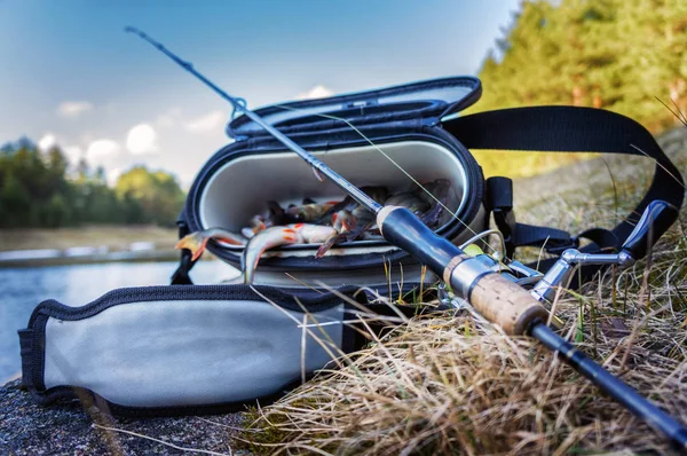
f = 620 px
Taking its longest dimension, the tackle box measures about 33.5 centimeters.
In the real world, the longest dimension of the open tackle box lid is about 30.7 centimeters.
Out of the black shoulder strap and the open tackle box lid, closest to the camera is the black shoulder strap.
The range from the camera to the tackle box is 70.3 centimeters.
